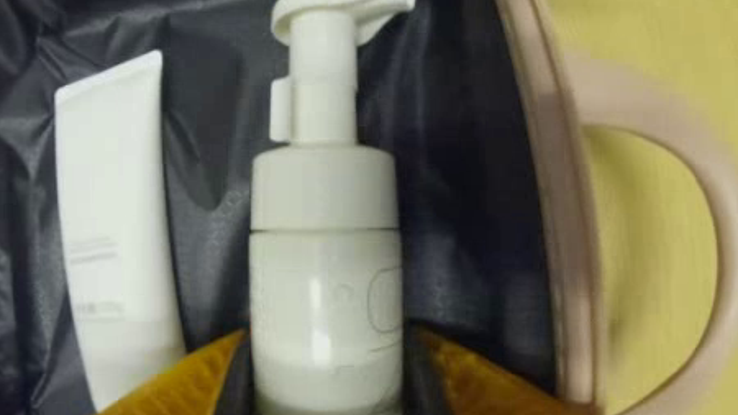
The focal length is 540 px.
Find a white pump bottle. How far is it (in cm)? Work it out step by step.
Pixel: (323, 279)
Edge pixels: (249, 257), (402, 261)
Apparent size = √((402 − 249)² + (261 − 257)²) = 153 px
Real size ≈ 3.5 cm
Depth = focal length × real size ÷ apparent size = 540 × 3.5 ÷ 153 = 12.4 cm
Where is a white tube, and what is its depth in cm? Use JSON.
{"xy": [113, 214], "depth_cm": 18.2}
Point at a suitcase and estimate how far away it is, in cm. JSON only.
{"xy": [528, 51], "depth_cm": 12.0}
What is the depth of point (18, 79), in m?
0.205
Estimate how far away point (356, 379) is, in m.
0.110
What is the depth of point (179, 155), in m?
0.190
